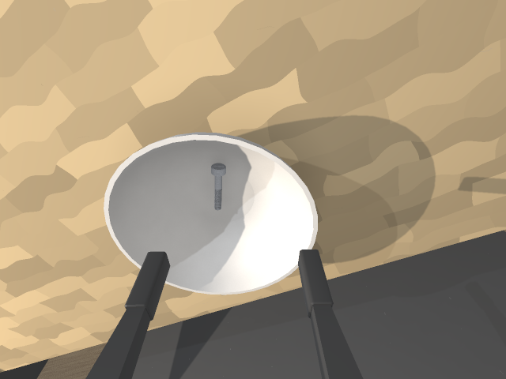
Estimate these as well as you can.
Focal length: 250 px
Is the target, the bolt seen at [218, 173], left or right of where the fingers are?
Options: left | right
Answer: left
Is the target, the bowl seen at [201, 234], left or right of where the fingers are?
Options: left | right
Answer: left
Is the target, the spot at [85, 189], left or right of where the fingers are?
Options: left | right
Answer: left
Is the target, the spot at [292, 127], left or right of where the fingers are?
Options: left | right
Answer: right
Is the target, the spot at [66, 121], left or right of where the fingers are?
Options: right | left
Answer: left
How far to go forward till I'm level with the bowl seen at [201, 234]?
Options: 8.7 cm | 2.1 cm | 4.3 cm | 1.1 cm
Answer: 8.7 cm
